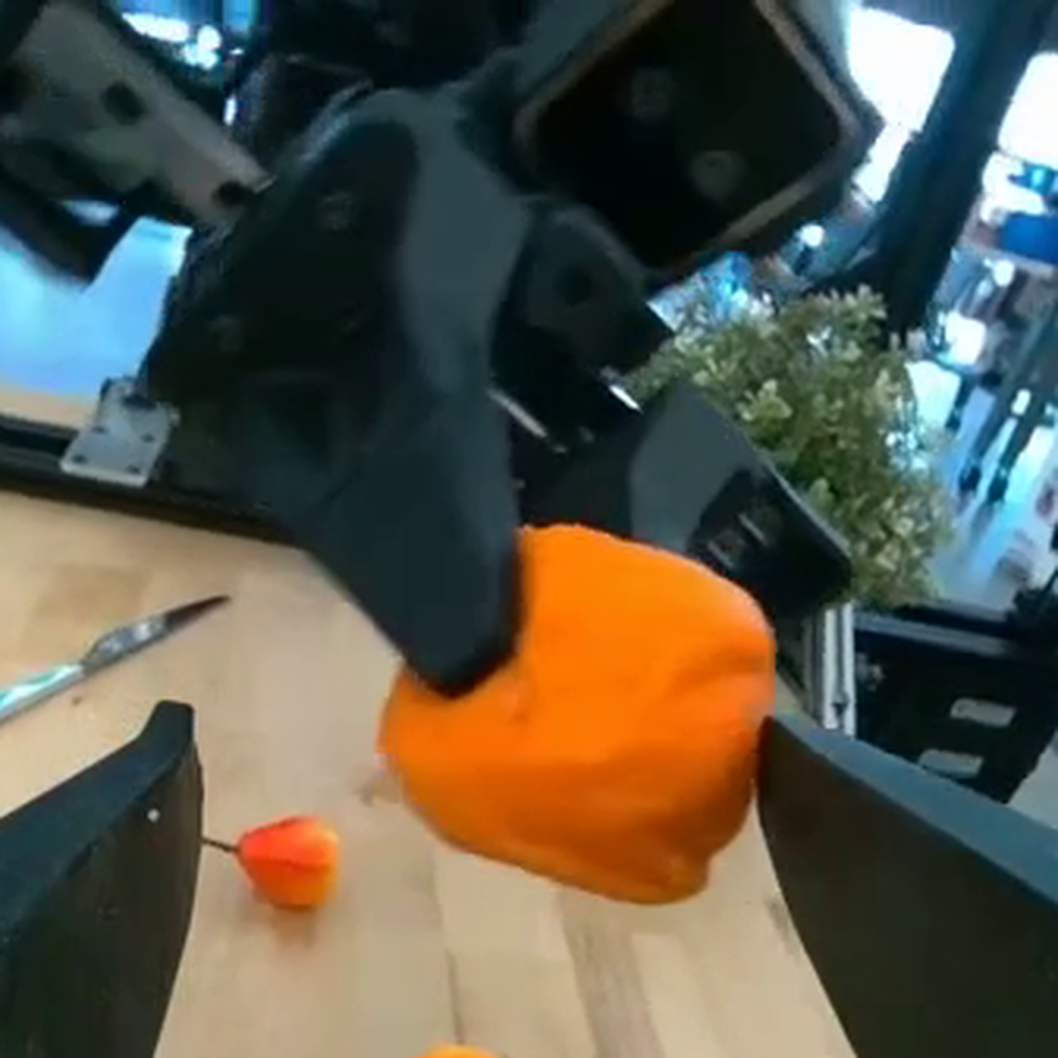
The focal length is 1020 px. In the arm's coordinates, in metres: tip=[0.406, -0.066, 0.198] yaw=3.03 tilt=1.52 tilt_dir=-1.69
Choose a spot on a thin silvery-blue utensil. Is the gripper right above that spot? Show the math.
Thin silvery-blue utensil: at (14, 701)
Going straight down, the gripper lands at: (475, 752)
Gap right in the picture: about -0.124 m
Gap up in the picture: about 0.269 m
Picture right, in the arm's axes = (cos(yaw), sin(yaw)) = (cos(3.03), sin(3.03)) = (-0.994, 0.111)
Picture up, in the arm's axes = (-sin(yaw), cos(yaw)) = (-0.111, -0.994)
Move = gap right * picture right + gap up * picture up = -0.124 * (-0.994, 0.111) + 0.269 * (-0.111, -0.994) = (0.093, -0.281) m
Target = tip + move = (0.406, -0.066) + (0.093, -0.281) = (0.499, -0.347) m
Length of the move = sqrt(0.093^2 + (-0.281)^2) = 0.296 m
Lined up (within 0.02 m)? 0.296 >= 0.02, so no
